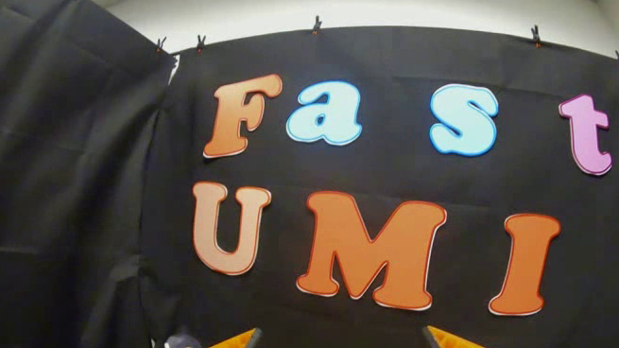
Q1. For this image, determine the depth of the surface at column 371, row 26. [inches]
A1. 38.9in

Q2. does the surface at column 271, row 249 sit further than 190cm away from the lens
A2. No

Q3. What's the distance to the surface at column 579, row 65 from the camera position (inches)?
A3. 26.6in

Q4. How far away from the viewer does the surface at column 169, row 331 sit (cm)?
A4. 98.8cm

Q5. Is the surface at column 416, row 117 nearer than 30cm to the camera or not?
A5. No

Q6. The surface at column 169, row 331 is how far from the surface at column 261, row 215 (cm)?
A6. 69.7cm

